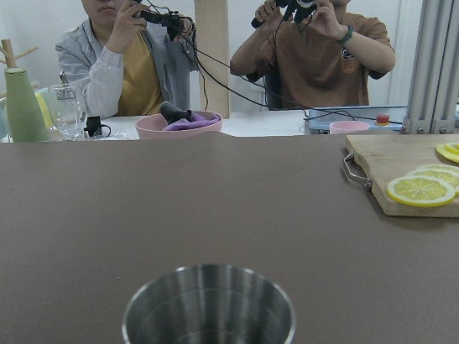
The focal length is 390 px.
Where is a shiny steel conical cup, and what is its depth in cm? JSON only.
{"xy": [208, 329], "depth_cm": 13.3}
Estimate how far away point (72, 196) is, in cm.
49.5
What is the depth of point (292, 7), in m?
1.203
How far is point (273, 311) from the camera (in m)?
0.117
